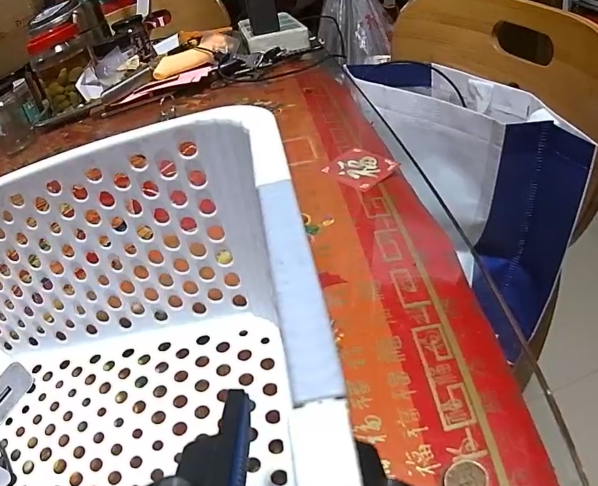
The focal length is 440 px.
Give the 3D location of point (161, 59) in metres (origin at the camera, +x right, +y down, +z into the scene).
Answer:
(-0.202, -0.282, 0.603)

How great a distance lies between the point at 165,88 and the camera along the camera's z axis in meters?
0.570

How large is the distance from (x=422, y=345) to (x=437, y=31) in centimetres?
54.3

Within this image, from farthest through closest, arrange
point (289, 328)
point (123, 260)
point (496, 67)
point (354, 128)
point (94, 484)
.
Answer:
point (496, 67), point (354, 128), point (123, 260), point (94, 484), point (289, 328)

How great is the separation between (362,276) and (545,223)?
32.9 centimetres

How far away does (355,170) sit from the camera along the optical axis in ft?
1.226

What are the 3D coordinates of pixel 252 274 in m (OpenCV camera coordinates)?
(-0.024, 0.016, 0.228)

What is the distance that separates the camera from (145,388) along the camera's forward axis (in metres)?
0.222

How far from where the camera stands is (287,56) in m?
0.617

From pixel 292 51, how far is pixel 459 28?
0.829 ft

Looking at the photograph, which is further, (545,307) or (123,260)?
(545,307)

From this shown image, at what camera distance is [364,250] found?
0.297 m

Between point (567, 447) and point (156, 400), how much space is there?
21.7 cm

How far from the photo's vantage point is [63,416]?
0.216 m

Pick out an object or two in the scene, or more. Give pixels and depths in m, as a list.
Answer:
- red patterned table [393,257]: 0.288 m

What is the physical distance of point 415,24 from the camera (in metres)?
0.617

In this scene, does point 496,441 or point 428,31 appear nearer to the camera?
point 496,441

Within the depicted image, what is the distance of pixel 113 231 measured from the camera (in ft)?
0.712
